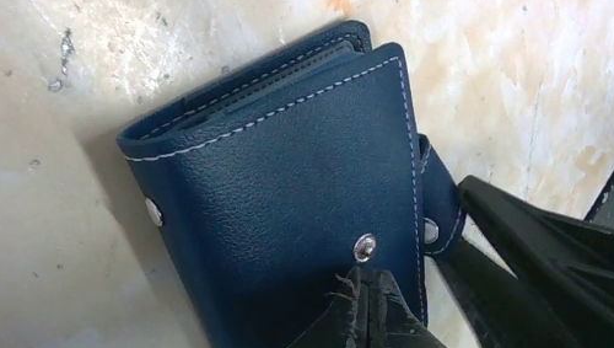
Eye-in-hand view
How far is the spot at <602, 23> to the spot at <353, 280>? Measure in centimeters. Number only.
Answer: 22.6
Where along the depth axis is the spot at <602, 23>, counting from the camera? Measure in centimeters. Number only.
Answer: 26.9
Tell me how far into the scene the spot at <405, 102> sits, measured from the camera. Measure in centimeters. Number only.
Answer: 14.2
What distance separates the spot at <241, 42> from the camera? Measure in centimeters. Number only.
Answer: 12.8
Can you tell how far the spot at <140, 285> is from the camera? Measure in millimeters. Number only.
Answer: 123
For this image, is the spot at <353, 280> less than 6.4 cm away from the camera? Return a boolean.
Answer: false
